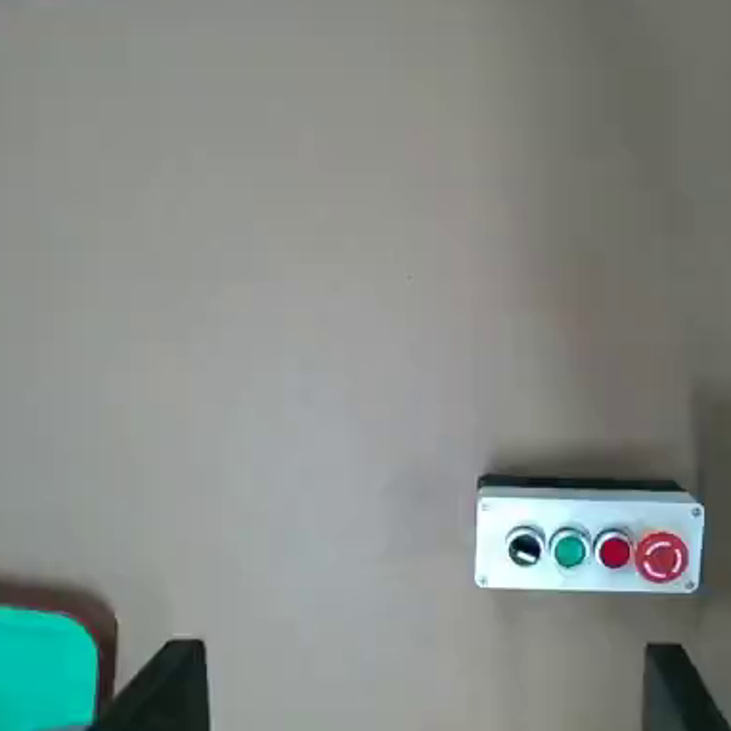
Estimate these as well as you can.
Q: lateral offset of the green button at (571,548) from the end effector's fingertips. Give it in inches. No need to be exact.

right 3

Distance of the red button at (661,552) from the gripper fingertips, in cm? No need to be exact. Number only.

41

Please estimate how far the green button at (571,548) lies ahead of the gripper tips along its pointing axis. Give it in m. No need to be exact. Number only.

0.38

